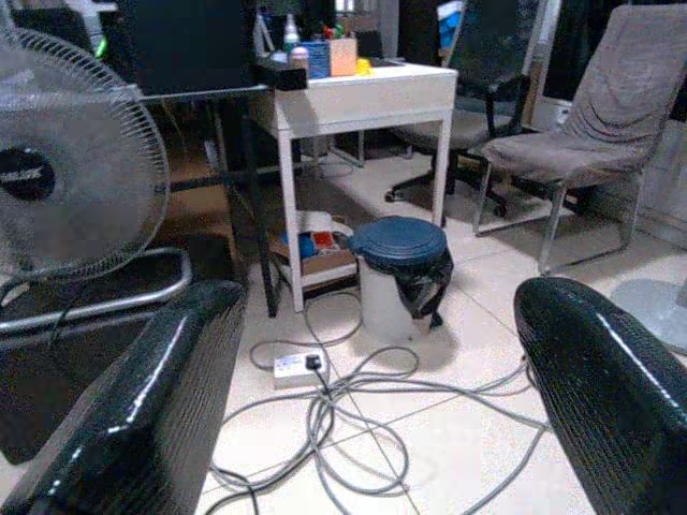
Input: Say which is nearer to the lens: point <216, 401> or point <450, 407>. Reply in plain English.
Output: Point <216, 401>.
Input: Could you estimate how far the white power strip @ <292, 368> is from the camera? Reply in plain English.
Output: The white power strip @ <292, 368> sits about 1.163 meters away.
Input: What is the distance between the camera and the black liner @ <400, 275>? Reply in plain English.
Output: About 1.152 meters from the camera.
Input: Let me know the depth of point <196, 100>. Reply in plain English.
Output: It's about 1.010 meters away.
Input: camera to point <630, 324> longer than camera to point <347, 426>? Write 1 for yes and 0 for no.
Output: 0
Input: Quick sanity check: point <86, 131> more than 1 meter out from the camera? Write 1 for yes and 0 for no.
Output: 0
